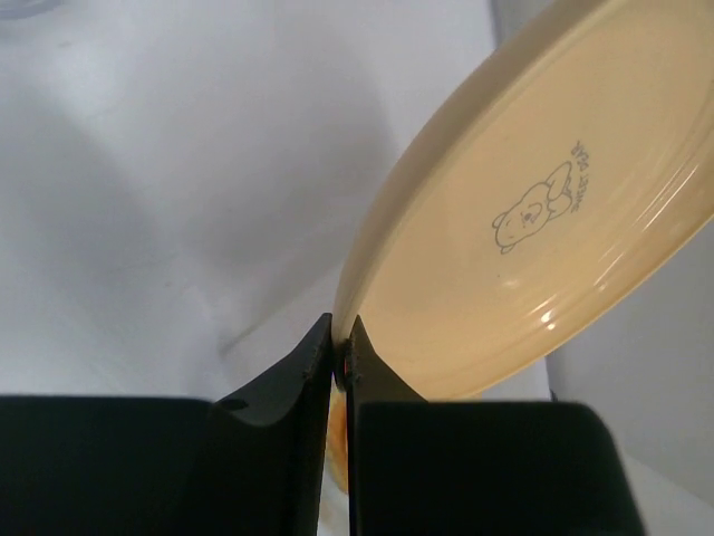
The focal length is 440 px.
plate (x, y)	column 536, row 212
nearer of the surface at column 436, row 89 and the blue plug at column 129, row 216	not in view
farther one between the surface at column 278, row 409 and the surface at column 407, row 59	the surface at column 407, row 59
